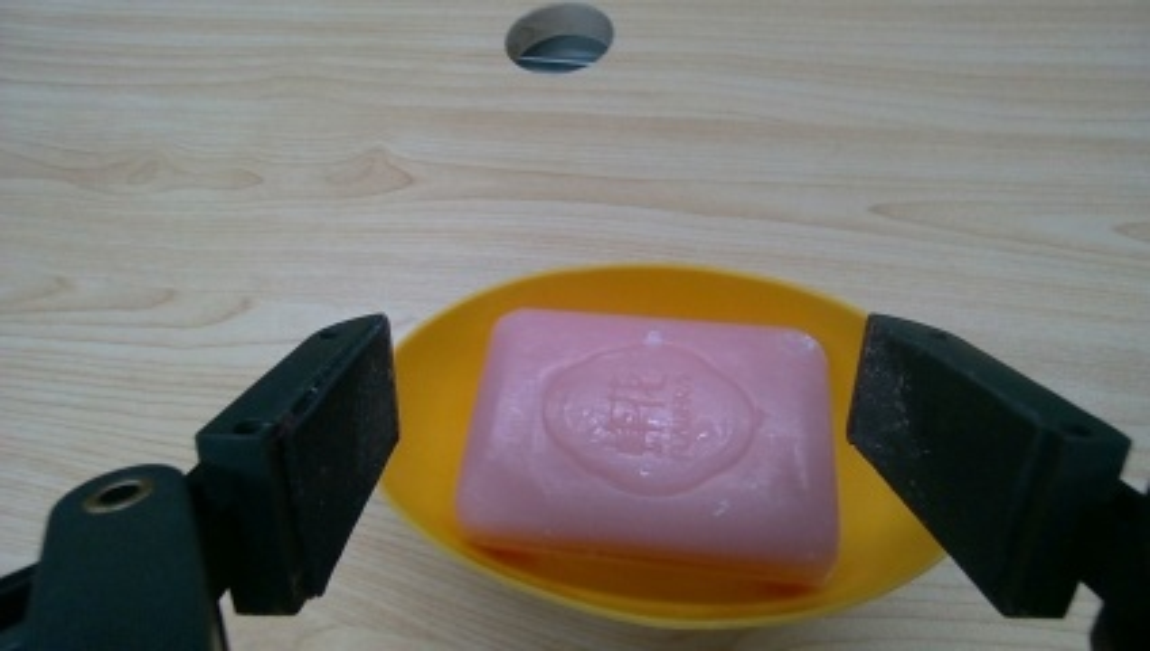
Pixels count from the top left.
The physical length of the pink soap bar comes to roughly 7 centimetres.
The camera sees the pink soap bar at a depth of 12 centimetres.
The physical width of the pink soap bar comes out to 5 centimetres.
